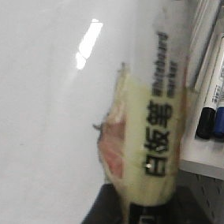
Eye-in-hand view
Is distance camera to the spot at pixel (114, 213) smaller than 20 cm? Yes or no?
Yes.
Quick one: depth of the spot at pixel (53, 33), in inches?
8.7 in.
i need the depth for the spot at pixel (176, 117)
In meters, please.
0.091 m.
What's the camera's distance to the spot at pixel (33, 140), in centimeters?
20.1 cm.
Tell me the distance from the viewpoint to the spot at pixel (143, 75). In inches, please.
3.4 in.
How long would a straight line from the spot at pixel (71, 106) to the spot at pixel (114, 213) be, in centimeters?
12.4 cm.
